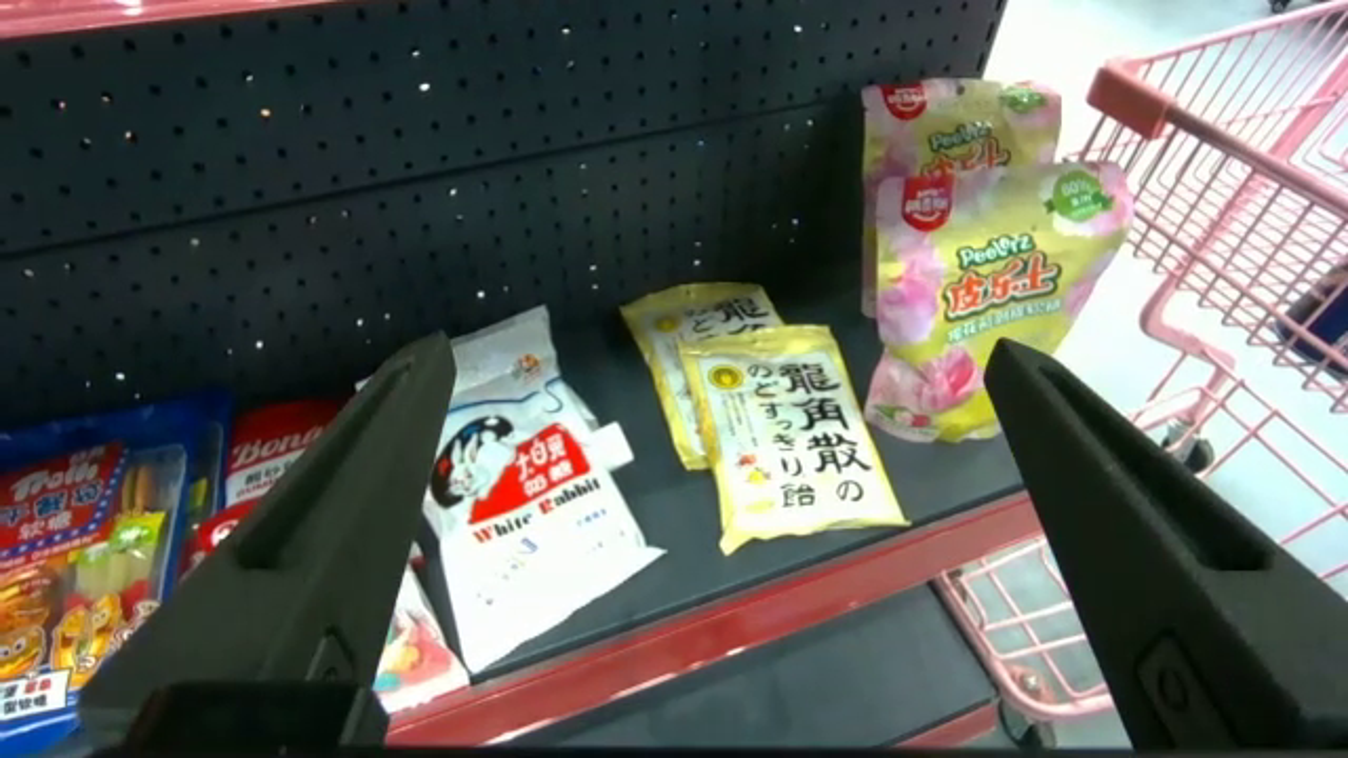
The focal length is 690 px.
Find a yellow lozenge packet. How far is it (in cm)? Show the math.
Pixel: (803, 483)
Endpoints: (709, 452), (862, 419)
Size in pixels = √((862 - 709)² + (452 - 419)²) = 157 px
True size ≈ 11.9 cm
Distance from the camera = focal length · true size / size in pixels = 690 · 11.9 / 157 = 52.3 cm
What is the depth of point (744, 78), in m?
0.512
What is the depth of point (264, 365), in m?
0.530
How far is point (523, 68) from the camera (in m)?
0.452
